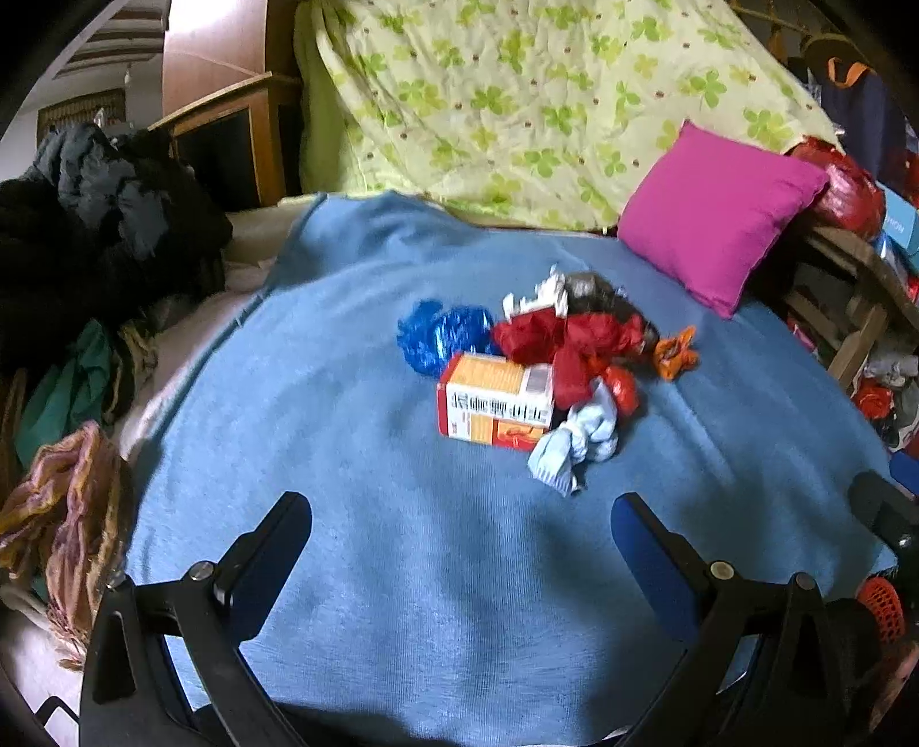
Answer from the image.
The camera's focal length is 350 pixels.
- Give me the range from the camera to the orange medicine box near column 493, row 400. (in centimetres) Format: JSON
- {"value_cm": 23.7}
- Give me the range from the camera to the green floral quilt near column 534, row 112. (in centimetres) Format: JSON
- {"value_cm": 72.9}
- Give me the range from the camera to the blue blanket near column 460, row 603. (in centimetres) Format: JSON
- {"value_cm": 17.8}
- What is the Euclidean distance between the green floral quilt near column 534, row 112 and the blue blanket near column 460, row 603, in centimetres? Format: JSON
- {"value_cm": 107.6}
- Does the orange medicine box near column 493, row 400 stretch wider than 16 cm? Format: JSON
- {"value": false}
